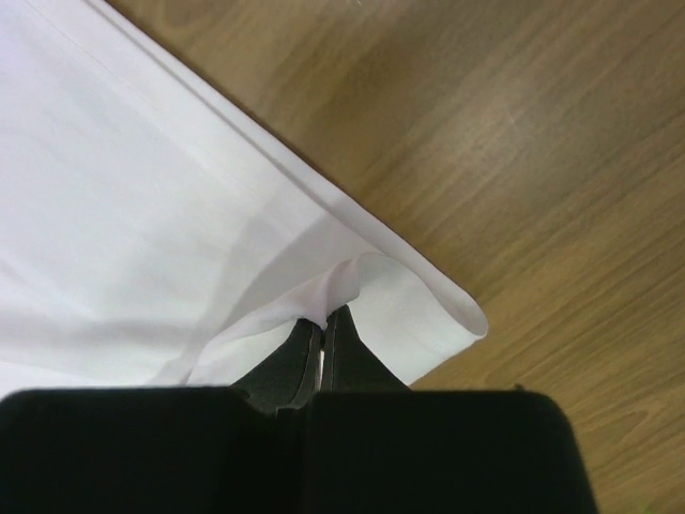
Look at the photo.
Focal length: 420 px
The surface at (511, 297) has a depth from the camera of 194 millimeters.
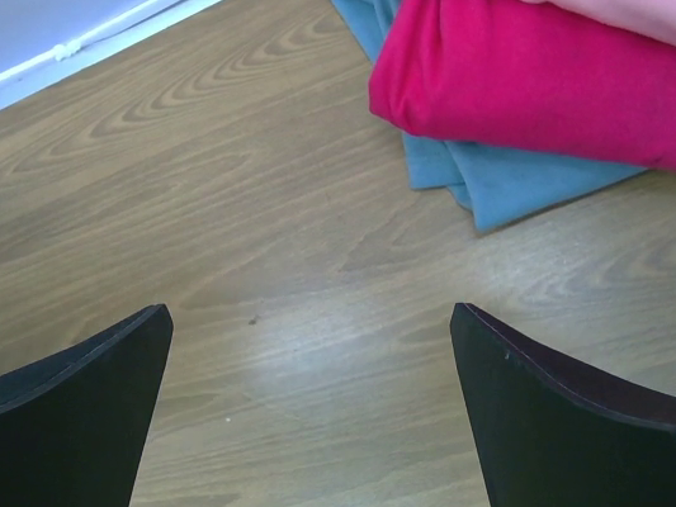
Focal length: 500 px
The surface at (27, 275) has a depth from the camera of 433 millimeters.
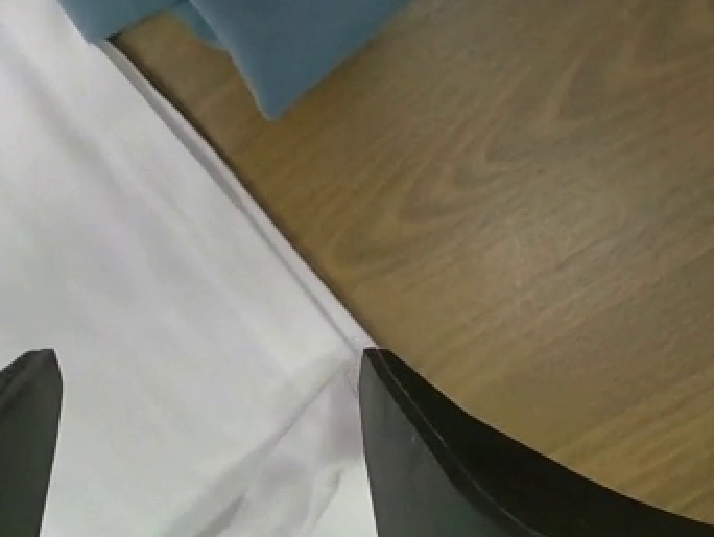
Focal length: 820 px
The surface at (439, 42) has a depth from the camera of 223 millimeters.
